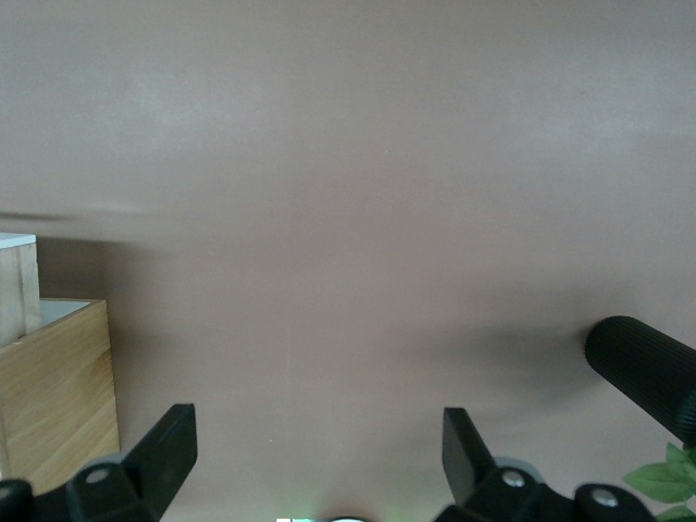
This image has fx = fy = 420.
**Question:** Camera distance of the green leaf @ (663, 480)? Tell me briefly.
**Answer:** About 44.8cm.

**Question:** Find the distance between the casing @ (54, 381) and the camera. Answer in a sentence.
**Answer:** I'd say 50.7cm.

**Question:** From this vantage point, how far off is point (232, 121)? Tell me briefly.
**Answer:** Estimated at 55.5cm.

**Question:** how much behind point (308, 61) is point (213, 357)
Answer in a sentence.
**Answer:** I'd say 8.8cm.

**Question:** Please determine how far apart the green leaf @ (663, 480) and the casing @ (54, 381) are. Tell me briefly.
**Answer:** Straight line: 70.3cm.

